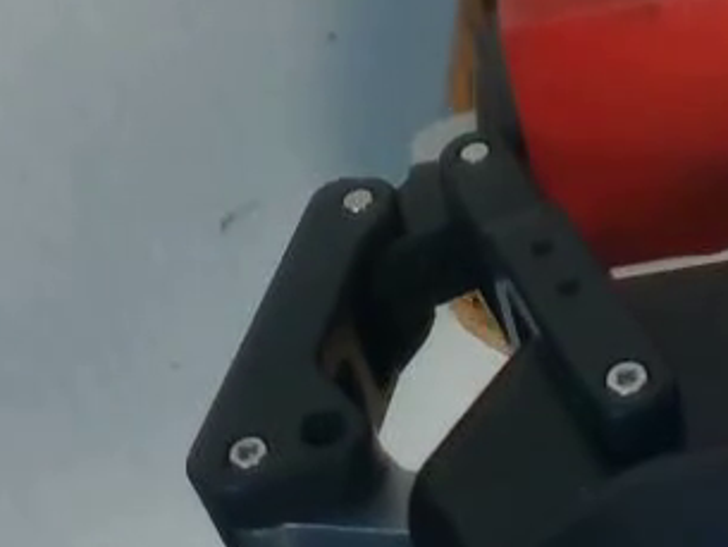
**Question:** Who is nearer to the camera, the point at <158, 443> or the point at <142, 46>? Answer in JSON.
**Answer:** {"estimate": "point at <142, 46>"}

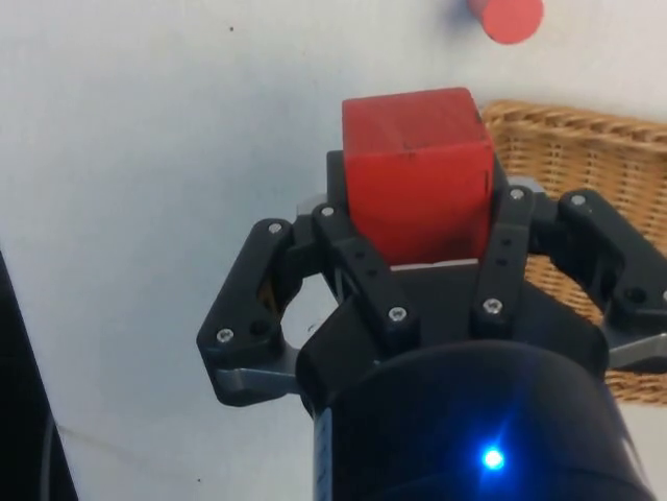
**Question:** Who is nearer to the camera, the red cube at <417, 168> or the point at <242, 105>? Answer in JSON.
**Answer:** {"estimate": "red cube at <417, 168>"}

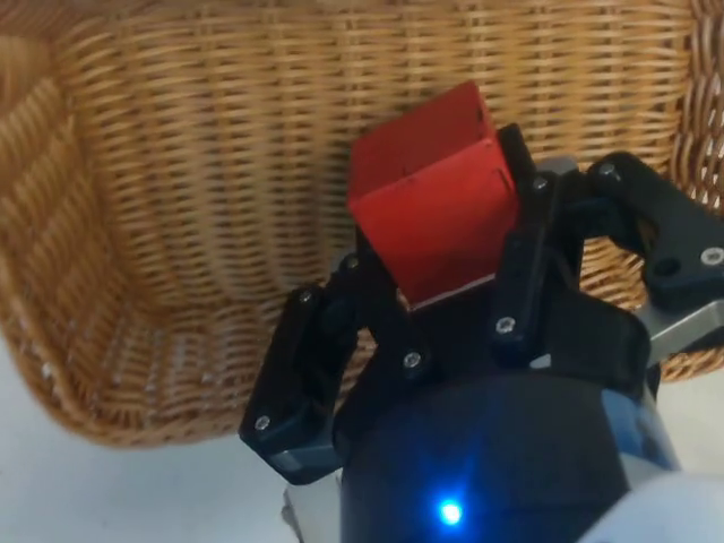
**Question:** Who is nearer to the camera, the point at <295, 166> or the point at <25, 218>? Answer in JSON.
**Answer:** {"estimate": "point at <25, 218>"}

